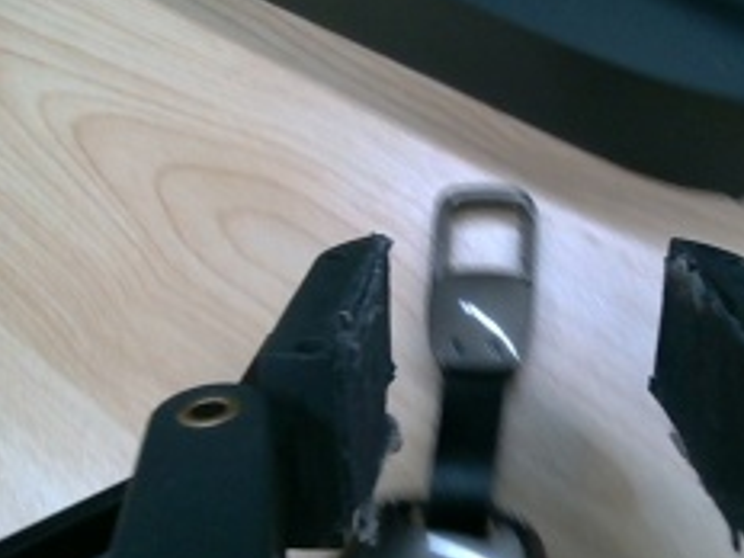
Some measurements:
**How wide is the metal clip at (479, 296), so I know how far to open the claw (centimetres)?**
2.1 centimetres

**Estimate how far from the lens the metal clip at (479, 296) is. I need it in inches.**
5.4 inches

